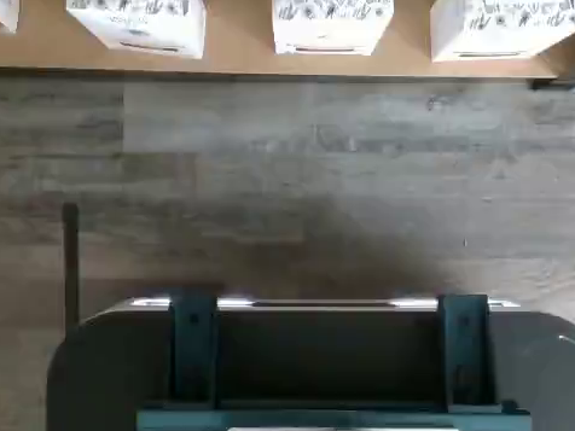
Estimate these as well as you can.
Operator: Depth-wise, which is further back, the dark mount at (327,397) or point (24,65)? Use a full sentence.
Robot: Of the pair the dark mount at (327,397) and point (24,65), the one farther out is point (24,65).
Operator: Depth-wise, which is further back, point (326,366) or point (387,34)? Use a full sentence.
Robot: Of the pair point (326,366) and point (387,34), the one farther out is point (387,34).
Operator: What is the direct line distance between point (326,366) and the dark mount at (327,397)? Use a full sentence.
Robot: The straight-line distance between point (326,366) and the dark mount at (327,397) is 27 mm.
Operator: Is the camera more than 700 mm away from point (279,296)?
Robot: yes
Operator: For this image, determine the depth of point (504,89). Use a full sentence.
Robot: The camera's distance to point (504,89) comes out to 981 mm.
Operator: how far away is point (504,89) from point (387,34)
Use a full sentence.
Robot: The segment joining point (387,34) and point (504,89) has a length of 190 mm.
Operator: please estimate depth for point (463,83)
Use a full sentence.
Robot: From the viewpoint of this photo, point (463,83) is 981 mm away.
